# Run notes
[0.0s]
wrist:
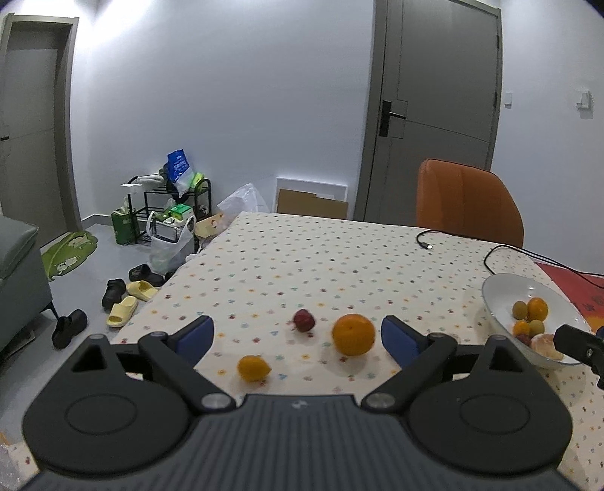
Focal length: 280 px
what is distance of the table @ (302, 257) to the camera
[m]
0.443 metres or so.

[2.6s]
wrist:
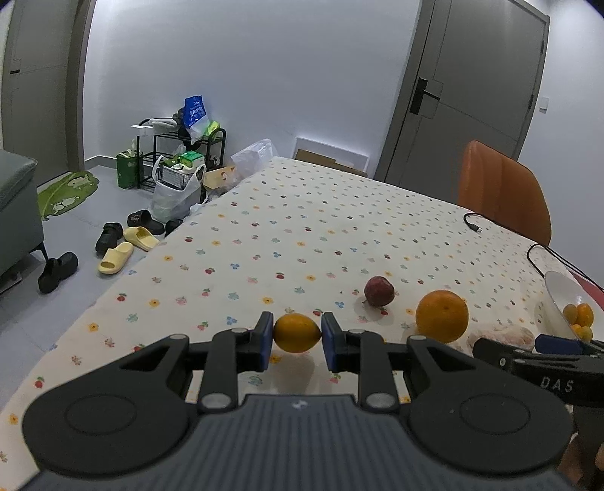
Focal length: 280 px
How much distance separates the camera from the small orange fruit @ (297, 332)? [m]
Roughly 0.133 metres.

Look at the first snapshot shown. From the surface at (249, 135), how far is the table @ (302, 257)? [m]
That's roughly 1.485 metres.

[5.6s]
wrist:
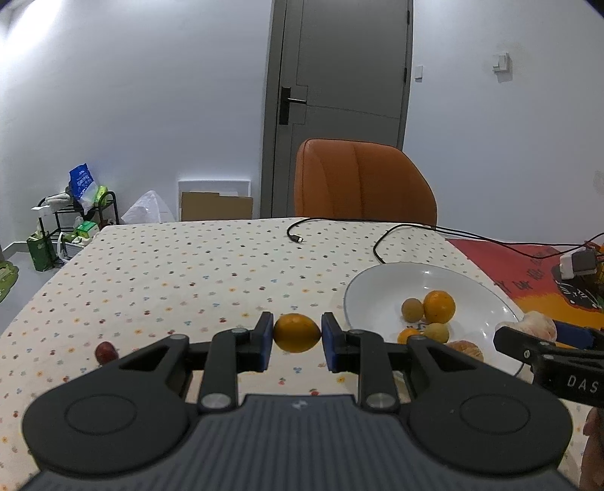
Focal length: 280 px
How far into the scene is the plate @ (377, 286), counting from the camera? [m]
I'd say 0.310 metres.

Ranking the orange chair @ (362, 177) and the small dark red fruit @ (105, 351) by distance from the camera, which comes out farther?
The orange chair sits farther back.

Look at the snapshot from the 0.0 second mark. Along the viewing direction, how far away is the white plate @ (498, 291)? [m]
Estimated at 0.338 metres.

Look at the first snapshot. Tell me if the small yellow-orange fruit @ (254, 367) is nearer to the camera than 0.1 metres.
no

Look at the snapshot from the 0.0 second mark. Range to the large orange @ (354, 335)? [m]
Around 0.251 metres.

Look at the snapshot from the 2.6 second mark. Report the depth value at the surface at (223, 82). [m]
Estimated at 1.517 metres.

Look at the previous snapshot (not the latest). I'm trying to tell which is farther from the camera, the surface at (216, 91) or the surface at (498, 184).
The surface at (216, 91) is farther.

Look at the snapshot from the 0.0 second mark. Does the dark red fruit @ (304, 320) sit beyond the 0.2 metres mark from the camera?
yes

